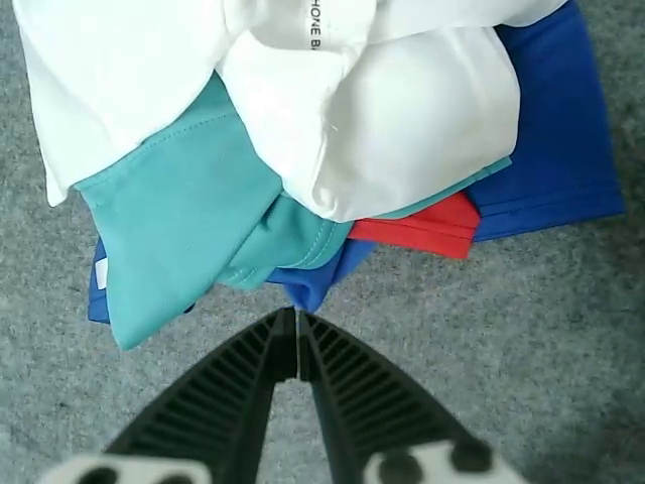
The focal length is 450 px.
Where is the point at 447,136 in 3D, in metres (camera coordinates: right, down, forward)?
(0.054, -0.045, 0.192)

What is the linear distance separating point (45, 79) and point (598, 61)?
0.264m

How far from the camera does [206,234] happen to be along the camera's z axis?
0.189 metres

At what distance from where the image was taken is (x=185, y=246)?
0.191 meters

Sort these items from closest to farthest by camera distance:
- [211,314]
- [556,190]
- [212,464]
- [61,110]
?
[212,464]
[61,110]
[556,190]
[211,314]

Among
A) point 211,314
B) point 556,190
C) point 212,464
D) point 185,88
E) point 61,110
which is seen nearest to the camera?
point 212,464

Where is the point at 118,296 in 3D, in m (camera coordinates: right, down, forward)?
(-0.091, 0.024, 0.205)

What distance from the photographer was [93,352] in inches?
11.87

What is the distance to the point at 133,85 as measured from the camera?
16.9 centimetres

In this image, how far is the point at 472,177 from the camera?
223 millimetres

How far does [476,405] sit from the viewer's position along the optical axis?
0.260m

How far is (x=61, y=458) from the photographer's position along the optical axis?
313 mm

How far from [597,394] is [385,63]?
210mm

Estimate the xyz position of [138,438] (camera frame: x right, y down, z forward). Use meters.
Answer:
(-0.033, 0.035, 0.082)

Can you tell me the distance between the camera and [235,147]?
185 mm

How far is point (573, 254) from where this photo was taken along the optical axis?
24.4 cm

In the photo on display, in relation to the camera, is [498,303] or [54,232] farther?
[54,232]

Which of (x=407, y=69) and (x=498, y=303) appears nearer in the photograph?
(x=407, y=69)

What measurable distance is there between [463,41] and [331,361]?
148 mm

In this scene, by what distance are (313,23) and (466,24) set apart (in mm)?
64

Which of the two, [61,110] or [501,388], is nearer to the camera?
[61,110]

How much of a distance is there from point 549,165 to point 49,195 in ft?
0.856

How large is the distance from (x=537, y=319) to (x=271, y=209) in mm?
160
